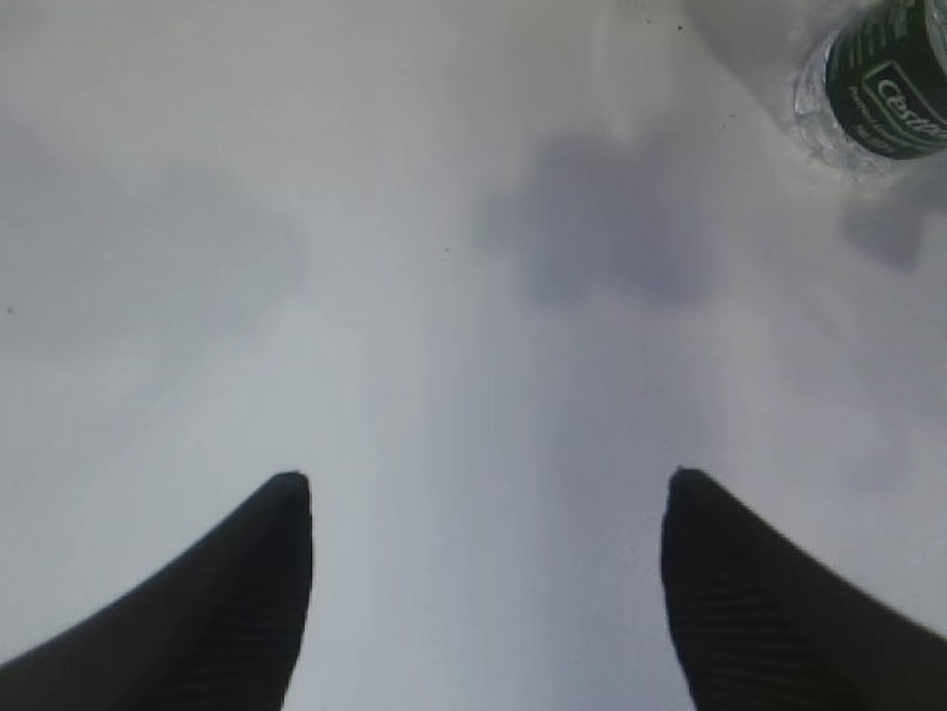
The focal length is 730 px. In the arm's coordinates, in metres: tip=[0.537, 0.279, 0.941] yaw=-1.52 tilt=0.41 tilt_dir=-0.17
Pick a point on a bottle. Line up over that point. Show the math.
Bottle: pixel (869, 102)
Spot straight below the gripper: (442, 426)
Offset right in the image ≈ 0.144 m
Offset up in the image ≈ 0.115 m
Image right, in the arm's axes = (cos(yaw), sin(yaw)) = (cos(-1.52), sin(-1.52)) = (0.051, -0.999)
Image up, in the arm's axes = (-sin(yaw), cos(yaw)) = (0.999, 0.051)
Move = offset right * image right + offset up * image up = 0.144 * (0.051, -0.999) + 0.115 * (0.999, 0.051) = (0.122, -0.138) m
Target = tip + move = (0.537, 0.279) + (0.122, -0.138) = (0.659, 0.141) m
Distance to move = sqrt(0.122^2 + (-0.138)^2) = 0.184 m
Lined up already (within 0.02 m)? 0.184 >= 0.02, so no
